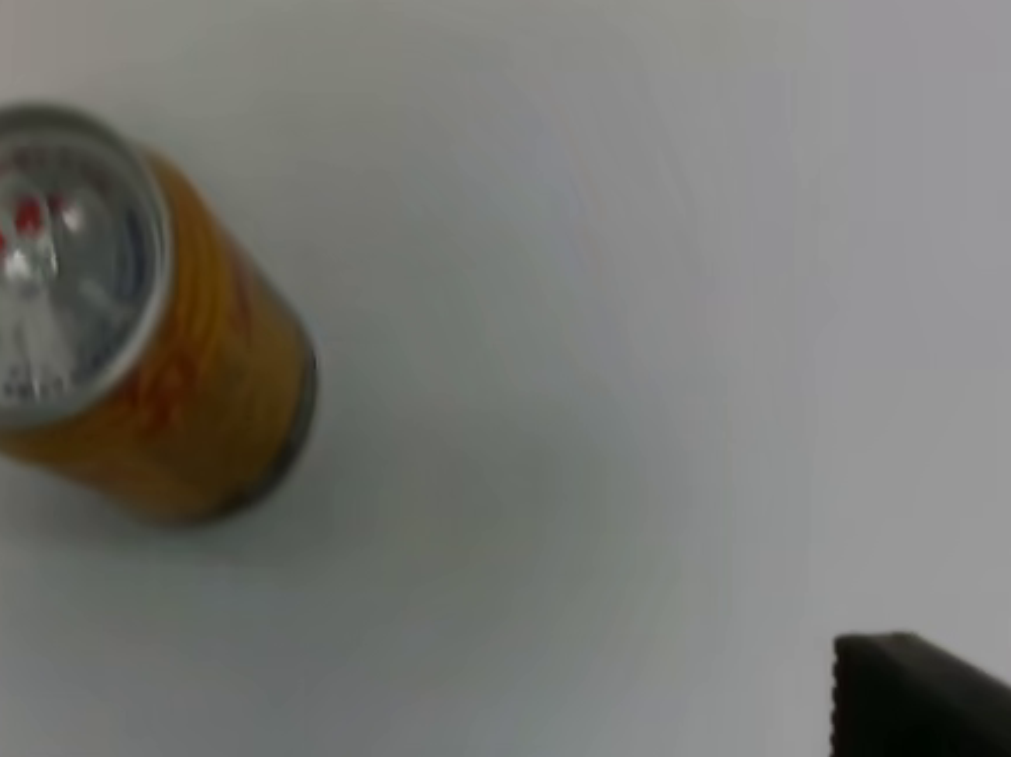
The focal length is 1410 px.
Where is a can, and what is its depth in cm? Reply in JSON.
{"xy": [68, 300], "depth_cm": 24.5}
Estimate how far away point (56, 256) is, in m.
0.247
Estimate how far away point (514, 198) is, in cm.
32.5
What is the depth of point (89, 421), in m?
0.243
